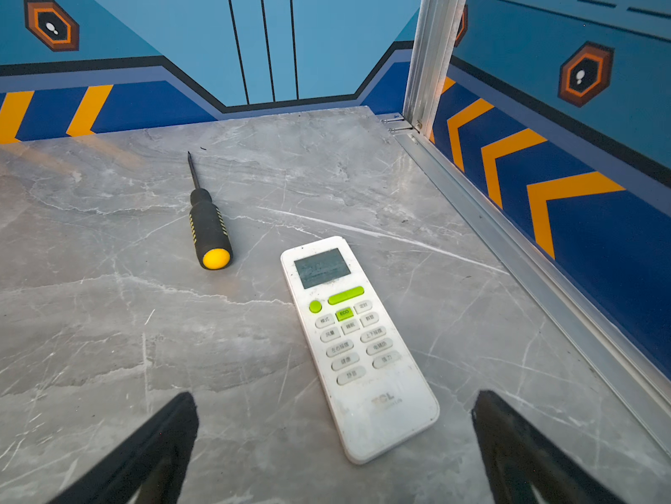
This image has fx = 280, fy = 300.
If you guide a person sharing the camera's view toward the thin dark shaft at pixel (195, 175) by clock directions, with 12 straight ahead, is it closer to 9 o'clock or 3 o'clock?
Answer:
9 o'clock
If I pad the canvas so the thin dark shaft at pixel (195, 175) ends up centred, which side needs the extra padding, left or right?
Answer:
left
